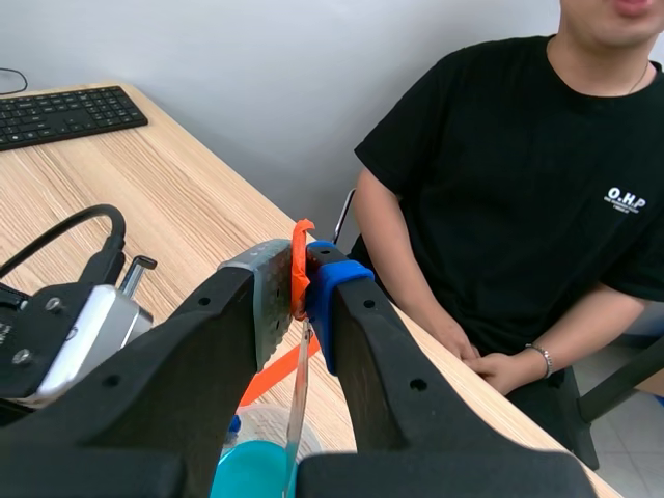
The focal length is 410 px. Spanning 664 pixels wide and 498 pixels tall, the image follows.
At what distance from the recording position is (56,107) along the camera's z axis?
640 millimetres

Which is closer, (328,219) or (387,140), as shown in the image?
(387,140)

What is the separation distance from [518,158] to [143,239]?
530 millimetres

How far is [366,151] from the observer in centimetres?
72.2

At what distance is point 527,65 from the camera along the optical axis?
573 millimetres

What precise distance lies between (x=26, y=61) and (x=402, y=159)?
71.0 cm

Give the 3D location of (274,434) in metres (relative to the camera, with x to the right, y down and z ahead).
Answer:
(-0.061, 0.179, 0.386)

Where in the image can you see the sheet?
[299, 398]

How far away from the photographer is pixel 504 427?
17.62 inches

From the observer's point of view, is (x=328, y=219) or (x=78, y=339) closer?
(x=78, y=339)

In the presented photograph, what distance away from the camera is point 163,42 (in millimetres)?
729

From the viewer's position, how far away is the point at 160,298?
46.1 cm

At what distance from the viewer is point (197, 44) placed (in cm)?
73.5

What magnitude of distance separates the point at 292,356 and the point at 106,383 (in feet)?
1.30

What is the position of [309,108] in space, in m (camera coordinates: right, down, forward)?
(-0.060, -0.285, 0.834)

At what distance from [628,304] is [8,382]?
802 millimetres

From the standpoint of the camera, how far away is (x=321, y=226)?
3.464 feet

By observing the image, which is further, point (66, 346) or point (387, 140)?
point (387, 140)
